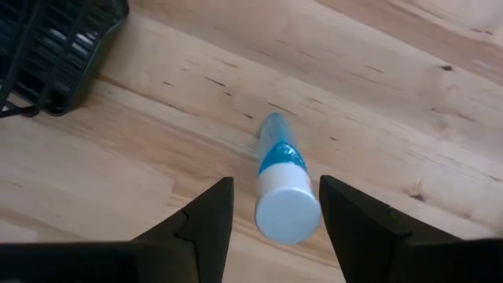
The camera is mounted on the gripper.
1. What is the longest measurement of the white cap?
a. 17 millimeters
b. 28 millimeters
b
2. Does the white cap have a width larger than 9 millimeters?
a. No
b. Yes
b
3. What's the distance from my viewpoint to the white cap?
a. 40 millimeters
b. 85 millimeters
c. 19 millimeters
b
